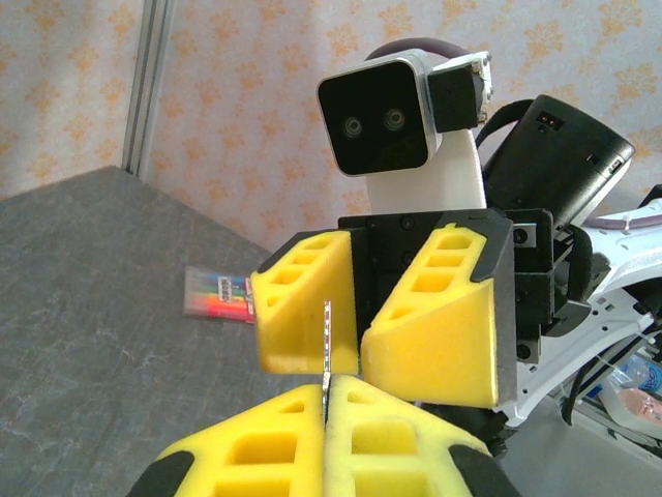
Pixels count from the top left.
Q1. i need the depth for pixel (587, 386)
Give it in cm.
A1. Close to 71.0 cm.

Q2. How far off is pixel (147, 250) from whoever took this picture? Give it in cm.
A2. Its depth is about 68.7 cm.

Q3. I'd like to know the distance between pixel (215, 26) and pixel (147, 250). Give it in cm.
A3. roughly 42.2 cm

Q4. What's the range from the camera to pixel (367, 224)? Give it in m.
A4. I'd estimate 0.178 m.

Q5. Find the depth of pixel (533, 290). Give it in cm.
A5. Roughly 15.2 cm from the viewpoint.

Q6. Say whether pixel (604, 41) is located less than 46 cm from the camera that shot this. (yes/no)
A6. No.

